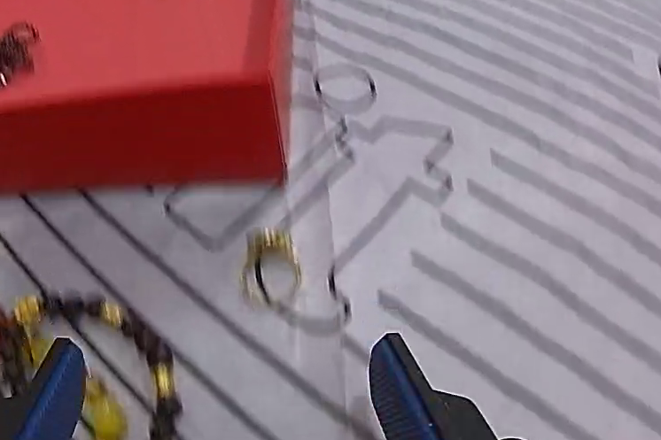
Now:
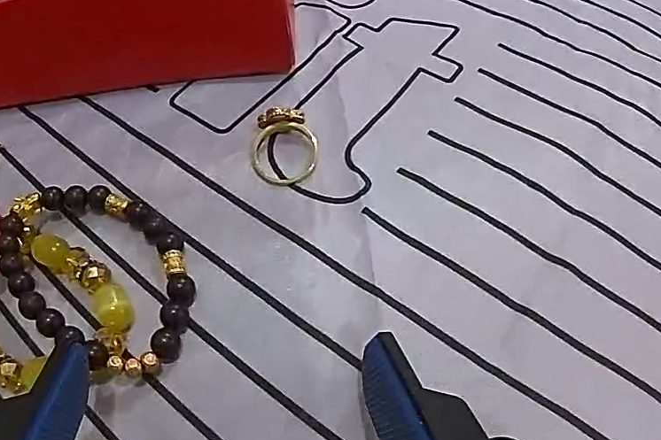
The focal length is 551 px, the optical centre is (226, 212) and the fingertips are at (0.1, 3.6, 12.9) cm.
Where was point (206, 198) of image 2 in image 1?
[195, 316]
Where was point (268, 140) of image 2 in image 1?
[256, 262]
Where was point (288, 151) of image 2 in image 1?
[274, 274]
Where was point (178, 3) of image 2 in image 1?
[173, 123]
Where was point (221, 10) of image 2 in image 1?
[216, 128]
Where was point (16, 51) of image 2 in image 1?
[16, 151]
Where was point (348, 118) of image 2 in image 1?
[335, 235]
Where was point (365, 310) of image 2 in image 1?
[341, 437]
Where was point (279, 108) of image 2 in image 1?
[268, 228]
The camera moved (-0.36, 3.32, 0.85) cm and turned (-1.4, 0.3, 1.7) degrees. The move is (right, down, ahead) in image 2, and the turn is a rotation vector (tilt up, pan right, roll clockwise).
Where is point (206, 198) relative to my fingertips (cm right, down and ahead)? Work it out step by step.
Same point in image 1: (195, 316)
Lens distortion: small
Corrected for the turn = (195, 316) rotated by (1.4, -0.3, -1.7) degrees = (195, 303)
Shift in y = 303 - 198 = 105 px
Pixels from centre = 303 - 212 = 91 px
Depth = (focal length * move down - pixels from centre * move ahead) / shift = (551 * 3.32 - 91 * 0.85) / 105 = (1829.32 - 77.35) / 105 = 1751.97 / 105 = 16.7 cm
Right of the camera = (x - centre x) * depth / focal length = (206 - 226) * 16.7 / 551 = -0.6 cm
Down from the camera = (y - centre y) * depth / focal length = (198 - 212) * 16.7 / 551 = -0.4 cm
Offset = (right, down, depth) - fingertips = (-0.6, -0.4, 16.7) - (0.1, 3.6, 12.9) = (-0.7, -4.0, 3.8) cm
Between the fingers? no
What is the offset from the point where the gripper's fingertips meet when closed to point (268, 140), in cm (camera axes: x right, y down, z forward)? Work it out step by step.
Same point in image 1: (256, 262)
Lens distortion: small
Corrected for the turn = (256, 262) rotated by (1.4, -0.3, -1.7) degrees = (254, 248)
Shift in y = 248 - 140 = 108 px
Pixels from centre = 248 - 212 = 36 px
Depth = (focal length * move down - pixels from centre * move ahead) / shift = (551 * 3.32 - 36 * 0.85) / 108 = (1829.32 - 30.6) / 108 = 1798.72 / 108 = 16.7 cm
Right of the camera = (x - centre x) * depth / focal length = (268 - 226) * 16.7 / 551 = 1.3 cm
Down from the camera = (y - centre y) * depth / focal length = (140 - 212) * 16.7 / 551 = -2.2 cm
Offset = (right, down, depth) - fingertips = (1.3, -2.2, 16.7) - (0.1, 3.6, 12.9) = (1.2, -5.8, 3.8) cm
Between the fingers? no
